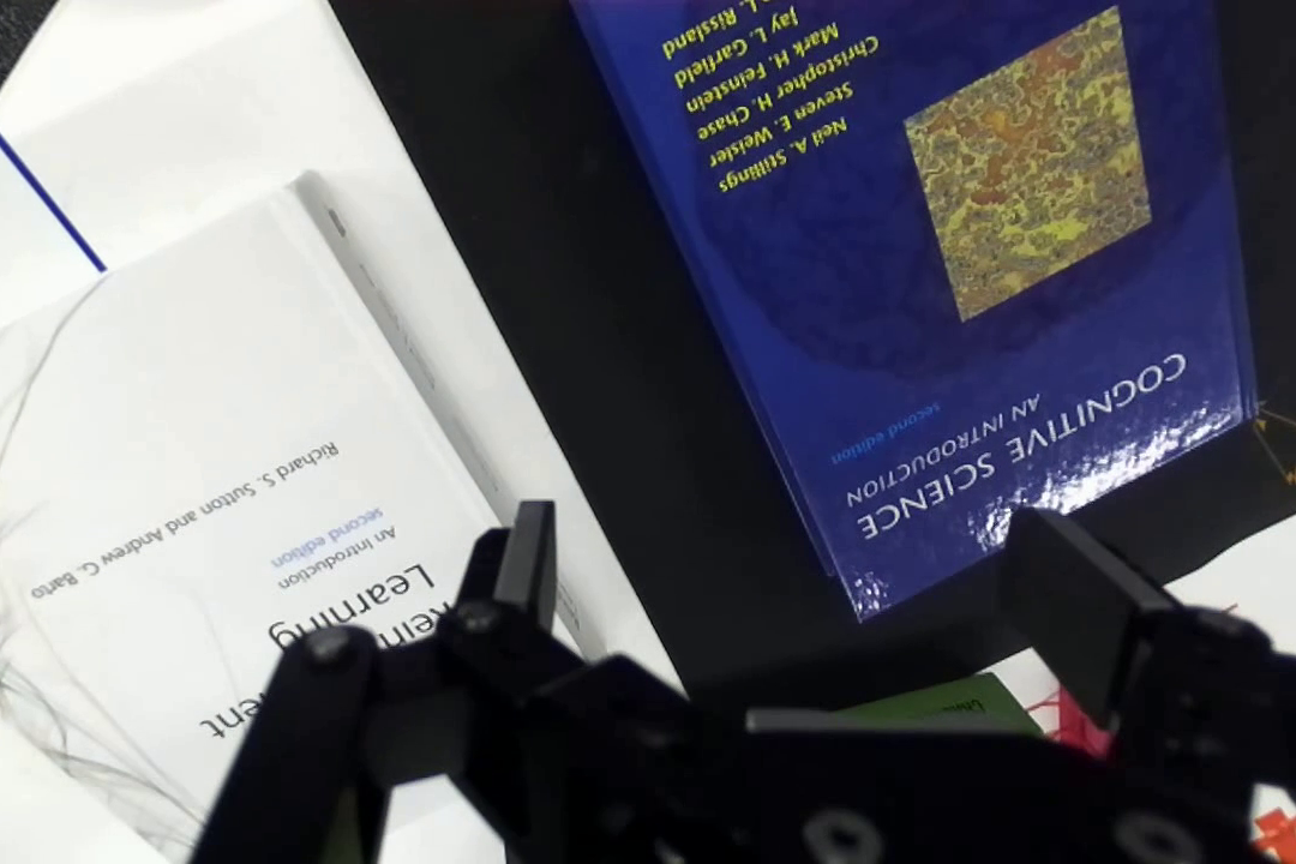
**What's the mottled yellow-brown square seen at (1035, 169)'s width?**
Close to 7.4 centimetres.

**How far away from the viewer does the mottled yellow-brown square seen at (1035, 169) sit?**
It's 26.8 centimetres away.

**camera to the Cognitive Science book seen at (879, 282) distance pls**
The camera is 27.4 centimetres from the Cognitive Science book seen at (879, 282).

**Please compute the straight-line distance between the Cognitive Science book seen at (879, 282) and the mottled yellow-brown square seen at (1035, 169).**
Roughly 6.1 centimetres in a straight line.

